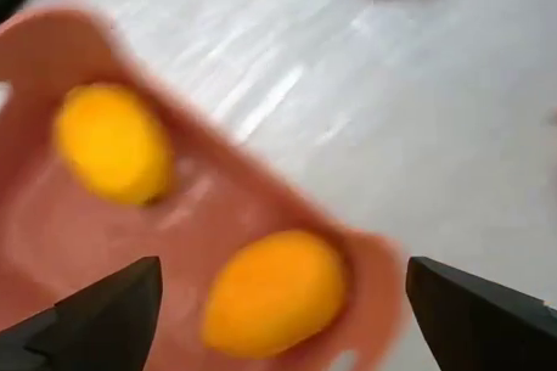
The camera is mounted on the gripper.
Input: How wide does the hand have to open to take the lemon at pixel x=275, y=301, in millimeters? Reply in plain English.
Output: Edge to edge, the lemon at pixel x=275, y=301 spans 53 mm.
